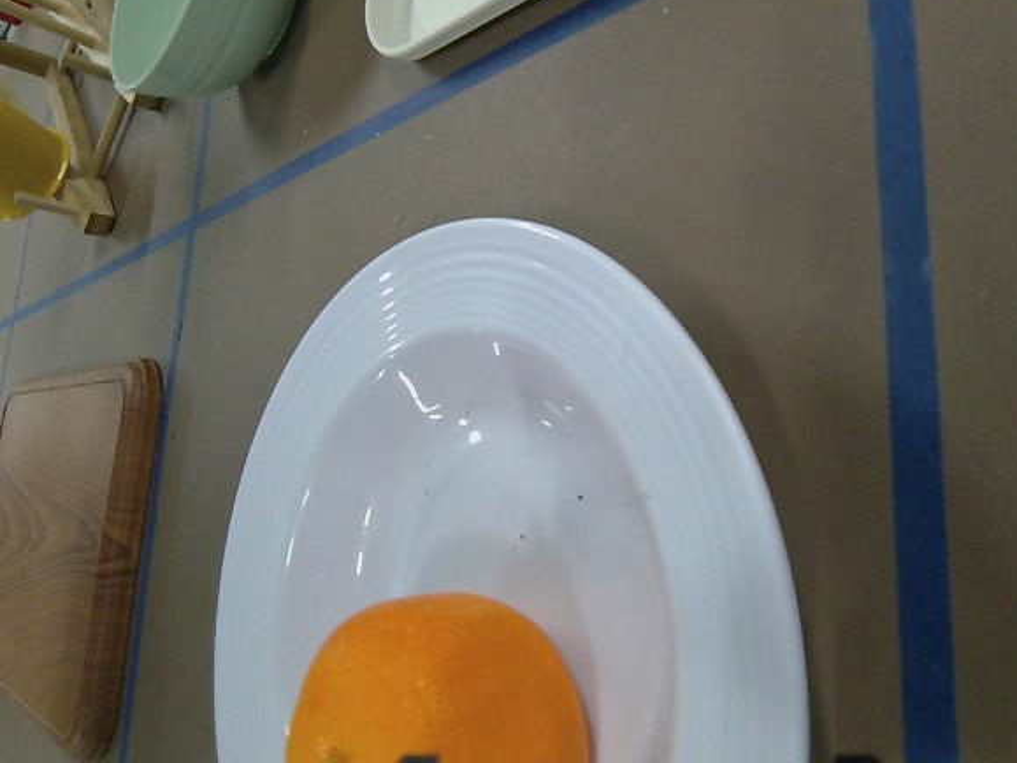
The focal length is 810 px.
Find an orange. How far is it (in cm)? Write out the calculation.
Location: (443, 675)
Endpoints: (306, 677), (571, 677)
Size in the image = 571 - 306 = 265 px
Physical size ~ 6.4 cm
Depth = focal length * physical size / size in the image = 810 * 6.4 / 265 = 19.6 cm
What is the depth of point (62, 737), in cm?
42.7
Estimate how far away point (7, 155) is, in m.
0.542
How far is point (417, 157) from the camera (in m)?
0.311
